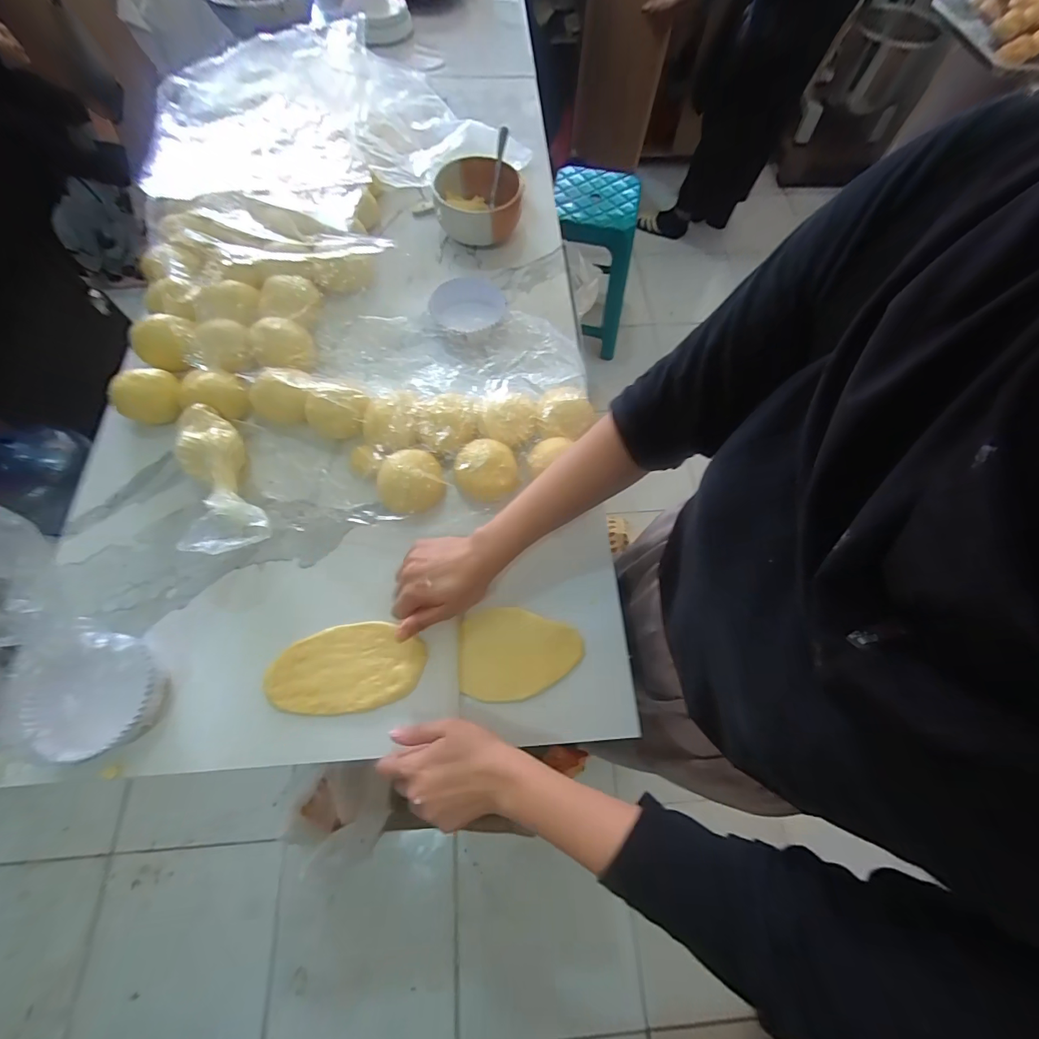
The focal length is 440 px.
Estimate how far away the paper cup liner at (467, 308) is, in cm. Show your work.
Opposite edges: (428, 305), (506, 305)
Physical span ≈ 10.7 cm
Span in the image = 506 - 428 = 78 px
Depth = focal length * physical span / span in the image = 440 * 10.7 / 78 = 60.4 cm
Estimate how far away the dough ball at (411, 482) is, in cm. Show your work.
Opposite edges: (375, 482), (446, 482)
Physical span ≈ 7.8 cm
Span in the image = 446 - 375 = 71 px
Depth = focal length * physical span / span in the image = 440 * 7.8 / 71 = 48.3 cm
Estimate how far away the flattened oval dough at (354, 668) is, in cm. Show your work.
Opposite edges: (262, 682), (426, 658)
Physical span ≈ 16.2 cm
Span in the image = sqrt((426 - 262)^2 + (682 - 658)^2) = 166 px
Depth = focal length * physical span / span in the image = 440 * 16.2 / 166 = 42.9 cm
